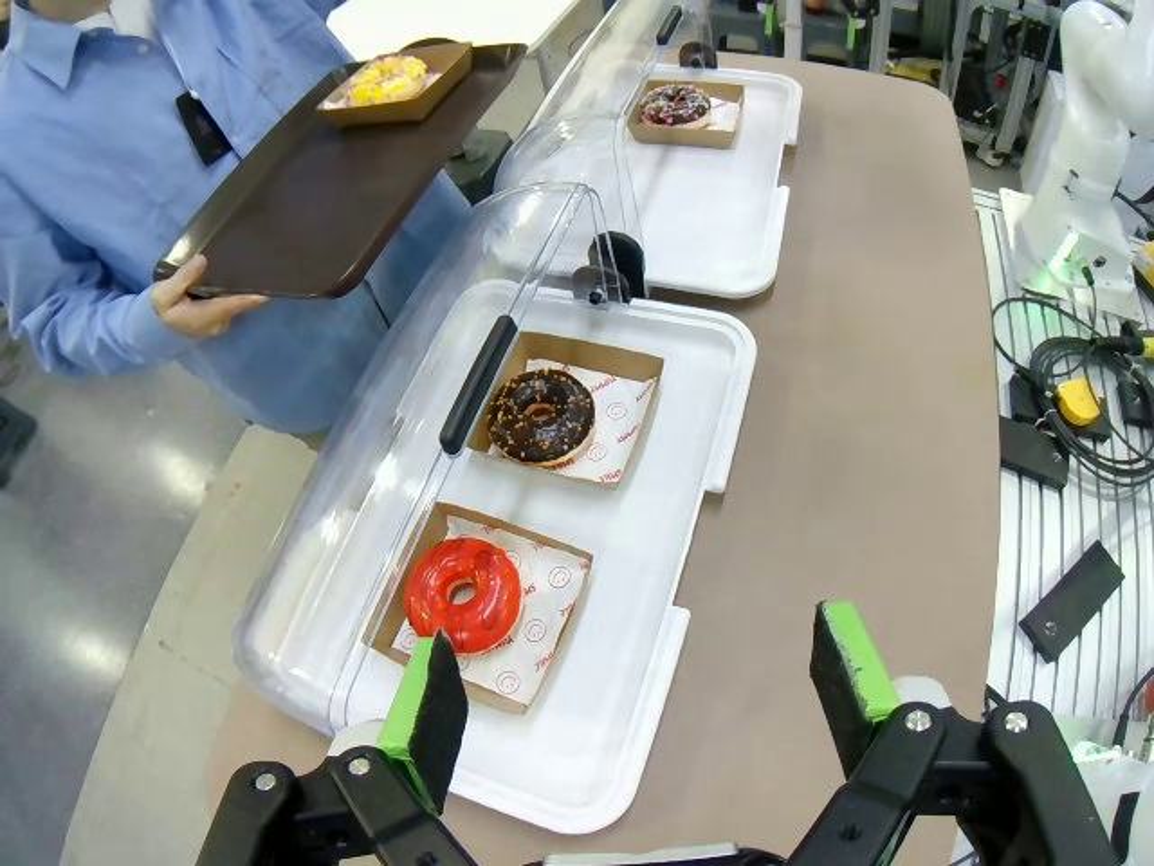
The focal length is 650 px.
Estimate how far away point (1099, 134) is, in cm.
57.6
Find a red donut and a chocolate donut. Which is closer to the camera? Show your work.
Red donut: pixel (475, 623), depth: about 46.0 cm
Chocolate donut: pixel (543, 410), depth: about 55.8 cm
Compare the depths: 46.0 < 55.8
Closer: red donut
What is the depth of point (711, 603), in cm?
48.4
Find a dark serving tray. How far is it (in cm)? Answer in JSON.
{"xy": [294, 226], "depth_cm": 50.8}
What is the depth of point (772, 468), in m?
0.534
